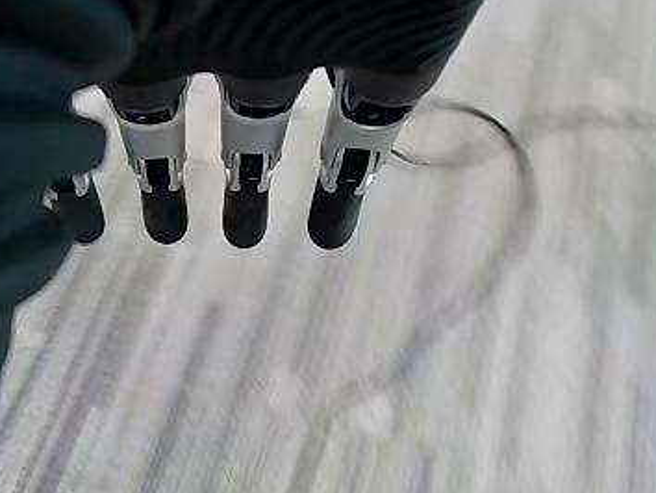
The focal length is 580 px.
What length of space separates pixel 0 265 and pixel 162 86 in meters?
0.067

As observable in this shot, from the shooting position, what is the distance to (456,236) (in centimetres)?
72.9

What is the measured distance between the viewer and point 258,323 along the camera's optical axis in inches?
26.39

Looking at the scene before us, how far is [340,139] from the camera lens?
0.481ft

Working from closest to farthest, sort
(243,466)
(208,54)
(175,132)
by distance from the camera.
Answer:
1. (208,54)
2. (175,132)
3. (243,466)

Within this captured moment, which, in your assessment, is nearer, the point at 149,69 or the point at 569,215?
the point at 149,69

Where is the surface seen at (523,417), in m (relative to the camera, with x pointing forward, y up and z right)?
(0.633, -0.178, 0.198)

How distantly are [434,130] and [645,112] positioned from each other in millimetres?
239

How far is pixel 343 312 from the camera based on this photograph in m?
0.680

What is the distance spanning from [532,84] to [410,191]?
0.211 m

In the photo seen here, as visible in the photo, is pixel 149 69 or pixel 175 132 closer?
pixel 149 69

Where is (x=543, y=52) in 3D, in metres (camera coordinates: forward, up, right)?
(0.855, 0.234, 0.259)

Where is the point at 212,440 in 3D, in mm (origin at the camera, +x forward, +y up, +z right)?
(602, -208, -122)

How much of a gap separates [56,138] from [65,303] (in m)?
0.683

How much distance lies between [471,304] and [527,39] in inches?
14.72

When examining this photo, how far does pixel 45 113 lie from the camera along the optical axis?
5.9 cm

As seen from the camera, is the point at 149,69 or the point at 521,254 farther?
the point at 521,254

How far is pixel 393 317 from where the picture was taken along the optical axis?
2.227ft

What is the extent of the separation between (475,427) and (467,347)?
87 mm

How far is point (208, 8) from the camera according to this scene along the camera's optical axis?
7.8 cm

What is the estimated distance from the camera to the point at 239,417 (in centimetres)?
61.5

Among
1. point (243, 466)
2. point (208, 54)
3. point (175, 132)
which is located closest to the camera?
point (208, 54)

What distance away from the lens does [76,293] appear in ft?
2.234
